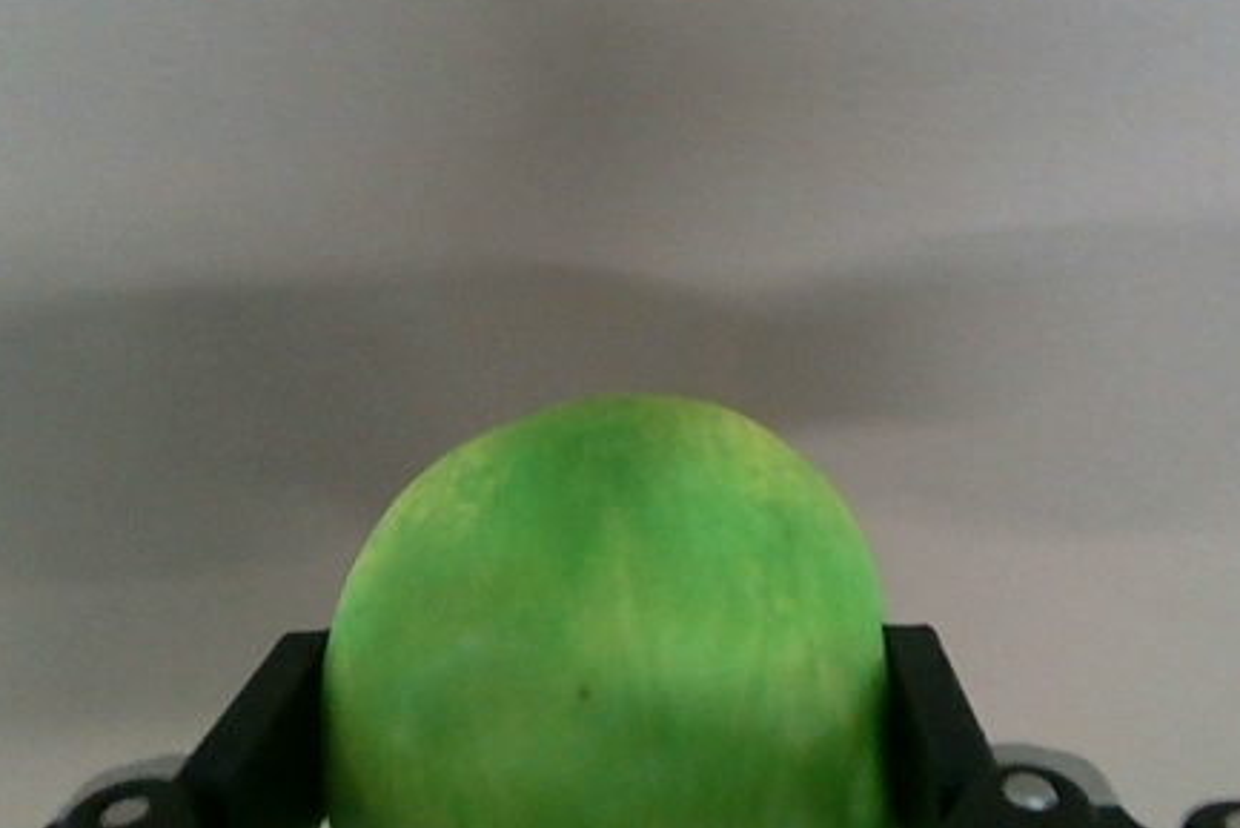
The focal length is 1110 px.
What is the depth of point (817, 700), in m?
0.125
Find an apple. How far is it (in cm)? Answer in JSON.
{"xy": [608, 643], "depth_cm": 12.2}
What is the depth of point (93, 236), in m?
0.227
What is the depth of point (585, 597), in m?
0.125
